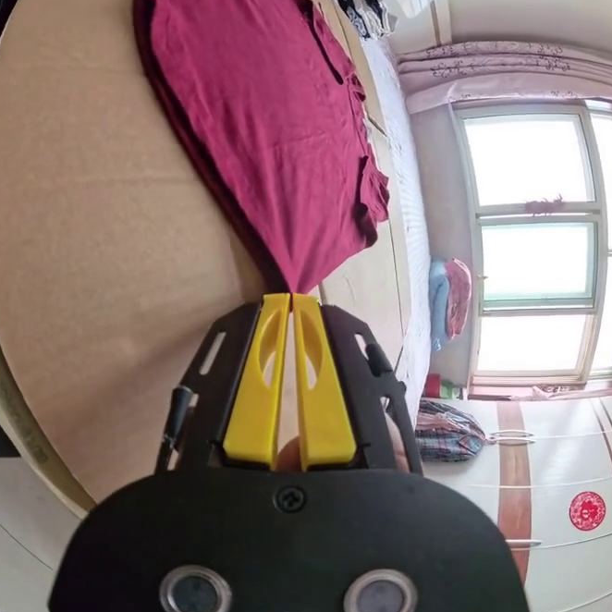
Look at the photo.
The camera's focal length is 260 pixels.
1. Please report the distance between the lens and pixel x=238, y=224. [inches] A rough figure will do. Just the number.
10
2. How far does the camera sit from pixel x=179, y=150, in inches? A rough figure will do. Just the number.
8
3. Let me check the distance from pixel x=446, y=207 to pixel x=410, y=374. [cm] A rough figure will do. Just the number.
227
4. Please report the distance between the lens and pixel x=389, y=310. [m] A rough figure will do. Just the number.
0.86
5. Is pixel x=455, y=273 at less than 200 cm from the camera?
Nope
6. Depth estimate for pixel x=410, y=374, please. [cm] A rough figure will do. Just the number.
160
